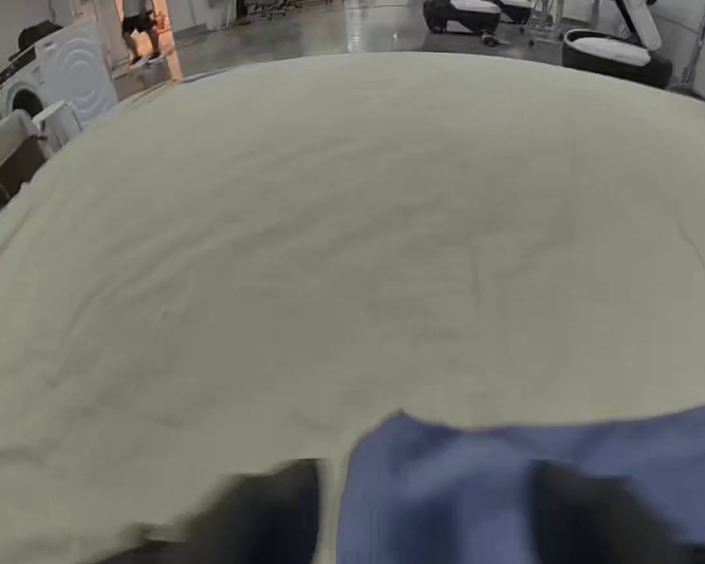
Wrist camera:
> How far from the camera would you say point <230, 396> is? In centimeters, please.
That's 19.2 cm.
> How far from the camera would you say point <554, 254> is? In centimeters, please.
That's 23.0 cm.
> How far from the camera would you say point <561, 218> is? In centimeters, please.
That's 25.8 cm.
> How far from the camera would you say point <525, 169> is? In centimeters, please.
That's 31.1 cm.
> How far from the camera would you say point <685, 182> is? In centimeters, please.
That's 28.7 cm.
> How far from the camera would you say point <702, 287> is? In centimeters, please.
That's 19.0 cm.
